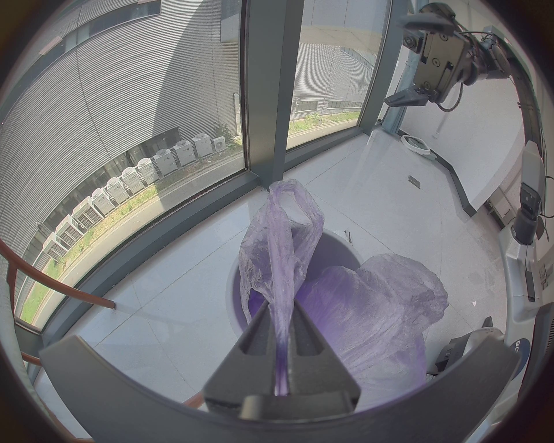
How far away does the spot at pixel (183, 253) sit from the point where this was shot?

44 cm

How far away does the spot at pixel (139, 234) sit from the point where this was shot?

41 cm

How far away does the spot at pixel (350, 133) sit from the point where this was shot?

114 cm

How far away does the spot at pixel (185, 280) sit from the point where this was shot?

39 cm

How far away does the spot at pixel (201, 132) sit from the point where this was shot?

40 cm

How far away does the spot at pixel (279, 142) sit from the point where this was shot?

46 cm

